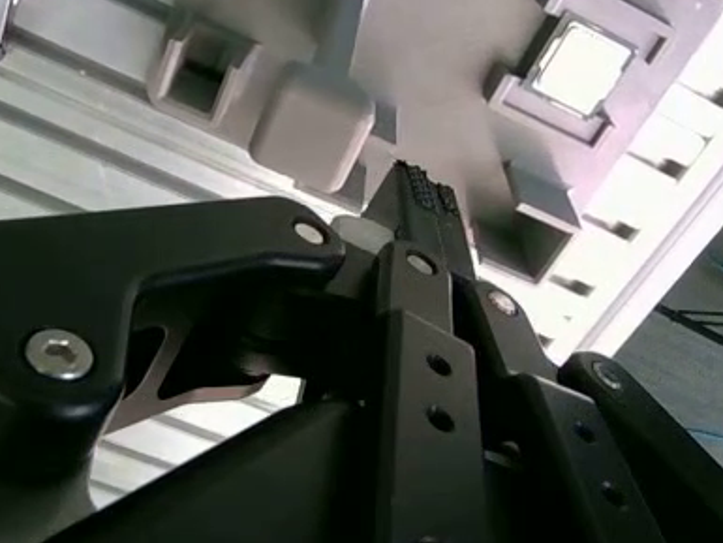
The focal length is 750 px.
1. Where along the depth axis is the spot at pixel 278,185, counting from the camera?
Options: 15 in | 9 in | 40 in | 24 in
15 in
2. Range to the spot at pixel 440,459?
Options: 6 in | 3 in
3 in
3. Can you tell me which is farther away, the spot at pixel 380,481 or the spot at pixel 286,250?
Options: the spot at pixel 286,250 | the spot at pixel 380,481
the spot at pixel 286,250
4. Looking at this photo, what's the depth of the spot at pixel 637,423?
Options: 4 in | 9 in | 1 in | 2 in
4 in
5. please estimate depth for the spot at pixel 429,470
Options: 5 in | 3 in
3 in
